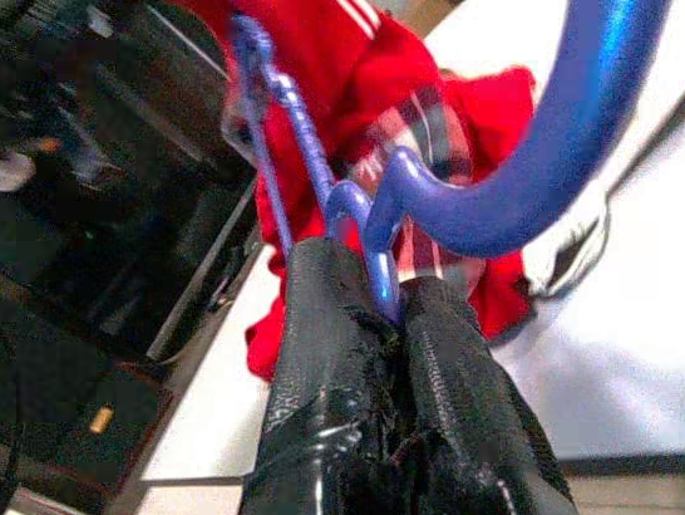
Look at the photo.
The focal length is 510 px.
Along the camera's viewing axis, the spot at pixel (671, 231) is 0.204 meters out.
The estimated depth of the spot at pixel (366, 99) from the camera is 0.222 meters.
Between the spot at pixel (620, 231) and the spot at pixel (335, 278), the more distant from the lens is the spot at pixel (620, 231).
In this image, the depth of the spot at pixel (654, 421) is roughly 0.170 meters.
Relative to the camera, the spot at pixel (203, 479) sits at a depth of 0.424 meters.
